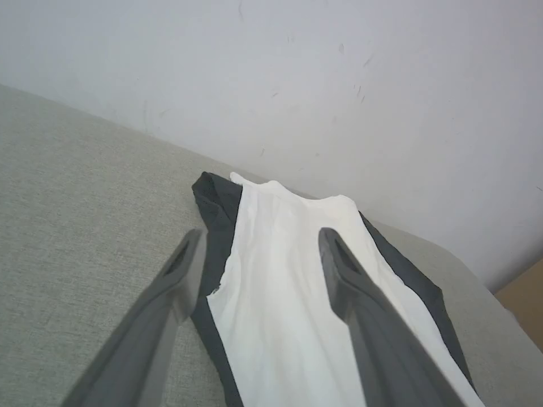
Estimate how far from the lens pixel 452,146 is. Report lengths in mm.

Roughly 680 millimetres.

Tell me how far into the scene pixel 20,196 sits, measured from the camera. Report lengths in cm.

Close to 24.3 centimetres.

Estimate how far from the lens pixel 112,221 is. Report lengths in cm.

26.4 centimetres.

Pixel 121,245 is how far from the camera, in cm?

Estimated at 24.8 centimetres.

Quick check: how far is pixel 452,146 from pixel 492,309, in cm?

The distance is about 40.3 centimetres.

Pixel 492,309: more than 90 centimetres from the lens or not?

Nope.

